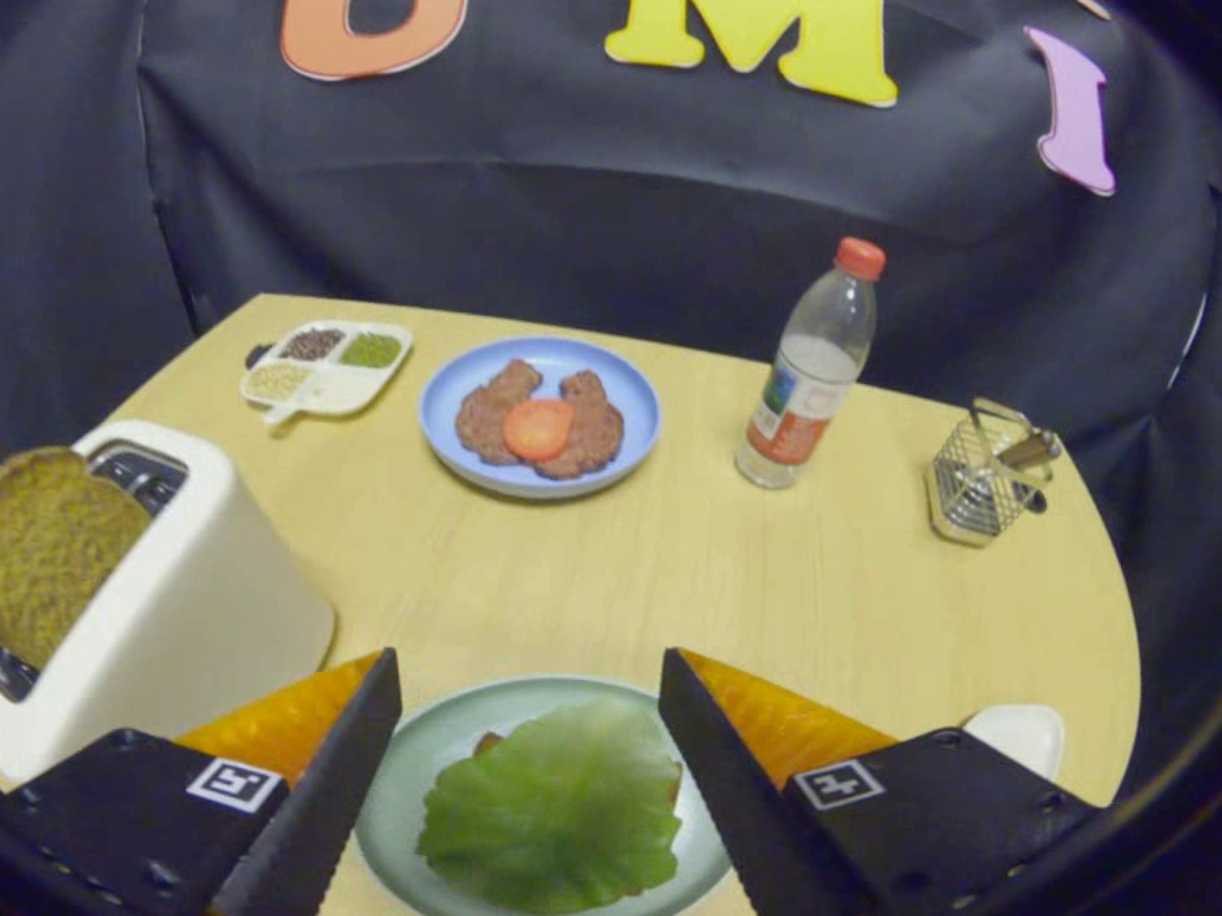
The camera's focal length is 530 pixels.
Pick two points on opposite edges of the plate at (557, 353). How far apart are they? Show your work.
Actual size ~ 21.3 cm
Edges: (422, 418), (659, 418)
Size in pixels = 659 - 422 = 237 px
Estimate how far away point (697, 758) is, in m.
0.100
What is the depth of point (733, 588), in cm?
34.6
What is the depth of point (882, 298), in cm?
58.8
